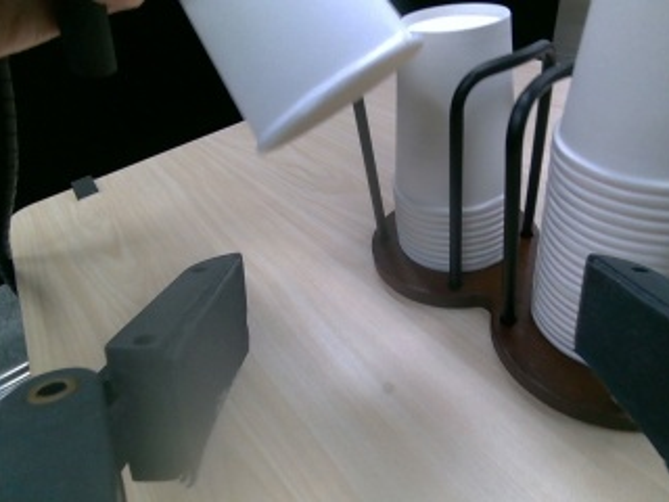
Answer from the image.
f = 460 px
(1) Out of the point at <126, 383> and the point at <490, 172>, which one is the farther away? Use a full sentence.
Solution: Given the point at <126, 383> and the point at <490, 172>, the farther one from the lens is the point at <490, 172>.
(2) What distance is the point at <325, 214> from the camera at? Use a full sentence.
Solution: In camera coordinates, the point at <325, 214> has a depth of 36.0 cm.
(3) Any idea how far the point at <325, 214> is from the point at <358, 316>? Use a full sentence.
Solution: Going straight from the point at <325, 214> to the point at <358, 316> covers 11.7 cm.
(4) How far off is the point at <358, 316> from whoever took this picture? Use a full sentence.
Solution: Along the camera's viewing axis, the point at <358, 316> is 26.7 cm out.
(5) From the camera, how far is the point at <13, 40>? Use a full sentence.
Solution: The camera sees the point at <13, 40> at a depth of 25.1 cm.
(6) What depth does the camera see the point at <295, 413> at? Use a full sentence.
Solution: From the lens, the point at <295, 413> is about 22.5 cm away.
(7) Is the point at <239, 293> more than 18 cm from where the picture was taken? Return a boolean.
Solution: False
